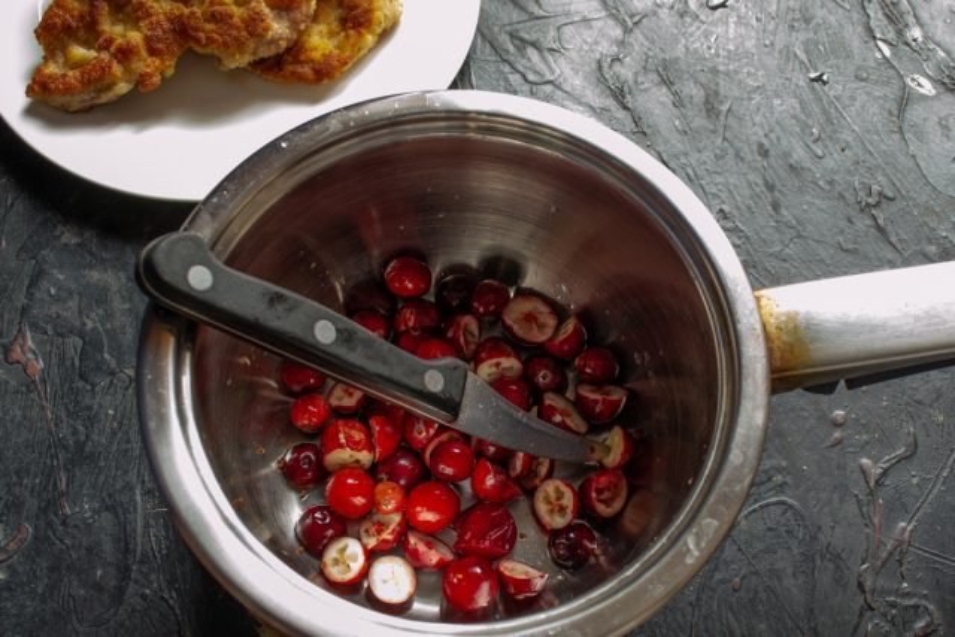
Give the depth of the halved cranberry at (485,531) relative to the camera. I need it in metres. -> approx. 0.474 metres
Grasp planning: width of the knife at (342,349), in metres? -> approx. 0.017 metres
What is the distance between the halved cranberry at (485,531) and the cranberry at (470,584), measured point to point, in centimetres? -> approx. 2.5 centimetres
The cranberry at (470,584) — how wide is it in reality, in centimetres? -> approx. 2.0 centimetres
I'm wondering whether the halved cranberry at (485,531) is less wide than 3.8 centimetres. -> yes
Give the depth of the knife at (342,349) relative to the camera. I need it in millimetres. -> approx. 385 millimetres
